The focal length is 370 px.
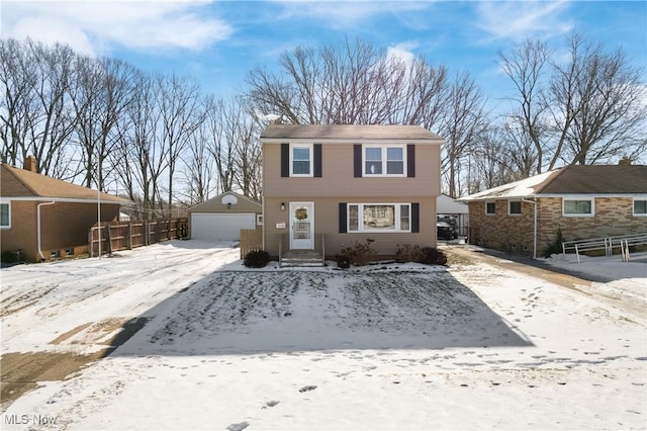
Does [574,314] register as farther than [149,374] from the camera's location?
Yes

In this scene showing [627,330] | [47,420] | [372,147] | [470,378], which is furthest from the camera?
[372,147]

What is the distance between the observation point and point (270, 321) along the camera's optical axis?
316 inches

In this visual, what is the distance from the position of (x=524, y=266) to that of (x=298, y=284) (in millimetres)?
9353

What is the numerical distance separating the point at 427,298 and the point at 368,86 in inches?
1001

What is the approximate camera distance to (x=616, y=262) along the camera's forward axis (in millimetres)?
14812

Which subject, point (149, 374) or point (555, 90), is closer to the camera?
point (149, 374)

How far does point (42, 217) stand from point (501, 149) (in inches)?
1466

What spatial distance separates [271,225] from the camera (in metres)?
15.5

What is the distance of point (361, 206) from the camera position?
1559 centimetres

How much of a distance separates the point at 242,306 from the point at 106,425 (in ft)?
17.4

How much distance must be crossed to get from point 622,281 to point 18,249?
22.7 metres

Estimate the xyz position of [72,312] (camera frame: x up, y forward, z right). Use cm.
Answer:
(-226, 877, -589)

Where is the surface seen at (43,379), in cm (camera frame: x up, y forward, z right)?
(-232, 528, -395)

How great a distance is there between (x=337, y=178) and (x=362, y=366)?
34.2ft

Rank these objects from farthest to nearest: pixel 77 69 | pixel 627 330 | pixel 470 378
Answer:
pixel 77 69
pixel 627 330
pixel 470 378

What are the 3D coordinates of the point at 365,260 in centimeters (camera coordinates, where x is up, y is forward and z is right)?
(-177, 1470, 165)

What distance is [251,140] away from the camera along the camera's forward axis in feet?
117

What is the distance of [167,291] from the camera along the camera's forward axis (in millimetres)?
10641

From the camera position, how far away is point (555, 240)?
55.9ft

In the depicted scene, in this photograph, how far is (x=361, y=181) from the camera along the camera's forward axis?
50.3 feet

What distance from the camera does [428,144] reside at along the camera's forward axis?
50.3 ft

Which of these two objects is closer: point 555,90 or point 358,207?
point 358,207
